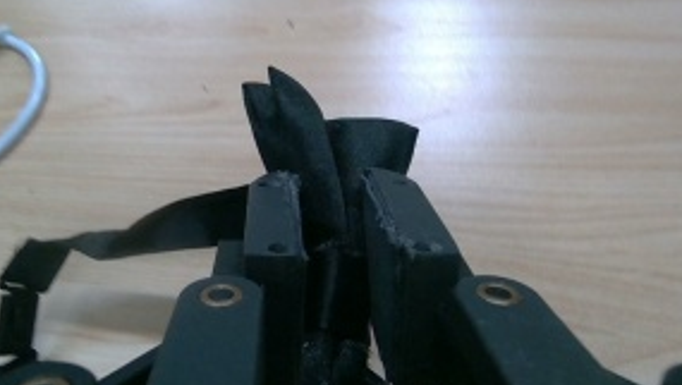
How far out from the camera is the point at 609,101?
0.23 meters

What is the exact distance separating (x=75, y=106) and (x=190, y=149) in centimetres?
6.5

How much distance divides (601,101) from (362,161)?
0.491 feet

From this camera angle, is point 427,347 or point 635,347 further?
point 635,347

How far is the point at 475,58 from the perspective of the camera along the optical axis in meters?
0.24

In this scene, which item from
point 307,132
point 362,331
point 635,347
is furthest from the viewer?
point 635,347

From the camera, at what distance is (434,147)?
20.7cm

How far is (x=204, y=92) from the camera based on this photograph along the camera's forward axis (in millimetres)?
229

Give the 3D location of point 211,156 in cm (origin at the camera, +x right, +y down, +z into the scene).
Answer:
(-5.2, -1.4, 20.3)

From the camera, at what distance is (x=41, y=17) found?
0.898 feet

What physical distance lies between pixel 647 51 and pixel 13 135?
0.921 feet

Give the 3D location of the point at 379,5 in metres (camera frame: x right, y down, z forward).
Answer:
(0.019, -0.098, 0.275)

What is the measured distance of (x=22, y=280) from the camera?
157mm

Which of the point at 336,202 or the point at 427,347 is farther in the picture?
the point at 336,202

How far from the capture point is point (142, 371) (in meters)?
0.07

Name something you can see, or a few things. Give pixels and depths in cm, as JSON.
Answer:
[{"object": "thin strap", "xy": [309, 142], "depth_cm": 11.3}]

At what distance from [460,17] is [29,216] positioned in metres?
0.22

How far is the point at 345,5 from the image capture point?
0.28 meters
